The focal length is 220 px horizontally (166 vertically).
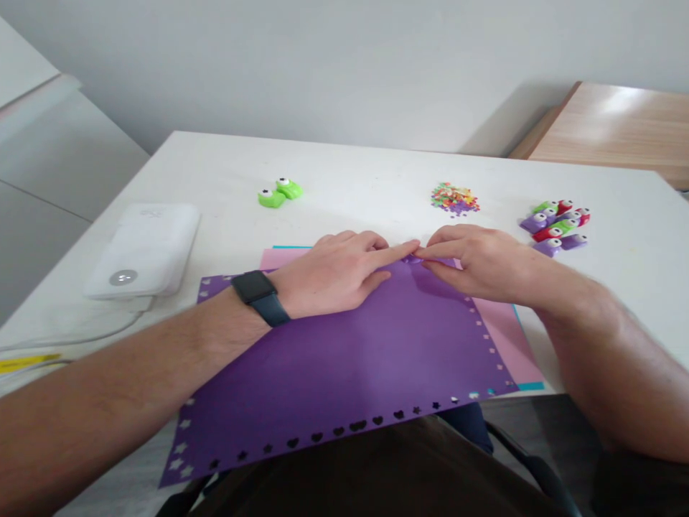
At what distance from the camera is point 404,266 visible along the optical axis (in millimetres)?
274

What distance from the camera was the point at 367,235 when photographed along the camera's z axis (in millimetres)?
245

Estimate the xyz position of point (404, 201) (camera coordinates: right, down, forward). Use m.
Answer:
(0.096, -0.122, 0.344)

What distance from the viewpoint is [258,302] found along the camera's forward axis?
18.1cm

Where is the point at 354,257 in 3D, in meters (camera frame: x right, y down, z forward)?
(0.010, -0.002, 0.209)

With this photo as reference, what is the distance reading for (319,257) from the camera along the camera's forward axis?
219mm

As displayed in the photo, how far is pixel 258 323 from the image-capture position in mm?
183

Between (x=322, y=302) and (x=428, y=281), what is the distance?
13.9 cm

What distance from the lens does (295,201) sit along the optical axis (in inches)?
13.59

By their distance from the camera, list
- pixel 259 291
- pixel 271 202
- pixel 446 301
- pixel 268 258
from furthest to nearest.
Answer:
pixel 271 202 → pixel 268 258 → pixel 446 301 → pixel 259 291

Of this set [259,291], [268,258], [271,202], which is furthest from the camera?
[271,202]

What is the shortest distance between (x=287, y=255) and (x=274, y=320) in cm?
13.0

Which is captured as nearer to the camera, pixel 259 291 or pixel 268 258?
pixel 259 291

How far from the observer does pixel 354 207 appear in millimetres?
340

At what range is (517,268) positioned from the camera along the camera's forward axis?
0.158 meters

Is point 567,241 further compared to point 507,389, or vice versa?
point 567,241

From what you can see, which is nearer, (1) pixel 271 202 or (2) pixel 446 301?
(2) pixel 446 301

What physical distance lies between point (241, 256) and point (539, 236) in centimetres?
41.4

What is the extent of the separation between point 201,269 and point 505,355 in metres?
0.362

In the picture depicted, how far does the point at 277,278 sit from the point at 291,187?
201 mm

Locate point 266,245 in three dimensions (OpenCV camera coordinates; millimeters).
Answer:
(-95, -23, 305)

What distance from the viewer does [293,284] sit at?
0.195 metres

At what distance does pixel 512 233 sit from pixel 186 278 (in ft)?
1.431
